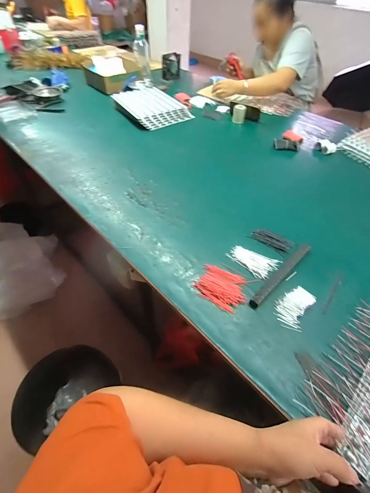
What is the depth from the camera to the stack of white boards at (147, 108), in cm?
113.9
